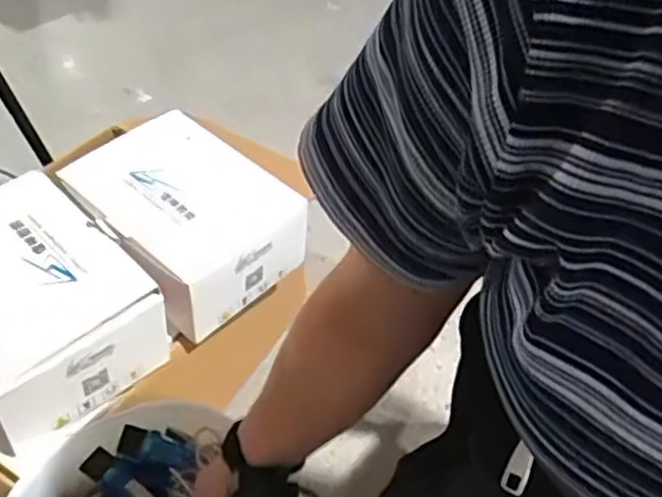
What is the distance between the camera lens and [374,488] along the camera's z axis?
1008 millimetres

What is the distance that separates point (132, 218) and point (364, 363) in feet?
1.597

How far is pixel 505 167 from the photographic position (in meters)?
0.243

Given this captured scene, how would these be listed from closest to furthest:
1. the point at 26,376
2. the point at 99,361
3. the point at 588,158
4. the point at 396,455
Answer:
the point at 588,158 < the point at 26,376 < the point at 99,361 < the point at 396,455

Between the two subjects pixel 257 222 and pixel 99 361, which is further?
pixel 257 222

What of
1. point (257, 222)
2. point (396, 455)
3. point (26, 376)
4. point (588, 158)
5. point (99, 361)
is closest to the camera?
point (588, 158)

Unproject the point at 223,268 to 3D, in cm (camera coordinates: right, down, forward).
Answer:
(-13.1, 2.4, 81.9)

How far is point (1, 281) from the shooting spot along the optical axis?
742mm

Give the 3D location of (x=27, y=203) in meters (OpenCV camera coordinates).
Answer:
(-0.367, -0.055, 0.814)

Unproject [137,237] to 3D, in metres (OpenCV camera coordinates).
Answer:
(-0.238, -0.013, 0.824)

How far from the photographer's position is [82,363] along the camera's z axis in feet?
2.379

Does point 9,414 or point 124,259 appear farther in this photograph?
point 124,259

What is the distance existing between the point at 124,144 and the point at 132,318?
27.7 cm

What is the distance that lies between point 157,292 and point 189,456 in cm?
18.6

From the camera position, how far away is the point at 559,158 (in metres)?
0.231

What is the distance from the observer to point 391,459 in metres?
1.030

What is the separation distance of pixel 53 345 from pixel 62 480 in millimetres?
150

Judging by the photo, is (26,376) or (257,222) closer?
(26,376)

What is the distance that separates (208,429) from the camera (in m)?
0.761

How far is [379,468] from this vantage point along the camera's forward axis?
3.342ft

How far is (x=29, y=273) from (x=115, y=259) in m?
0.093

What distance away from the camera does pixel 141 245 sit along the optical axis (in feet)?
2.682

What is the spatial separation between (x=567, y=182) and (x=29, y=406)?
645mm
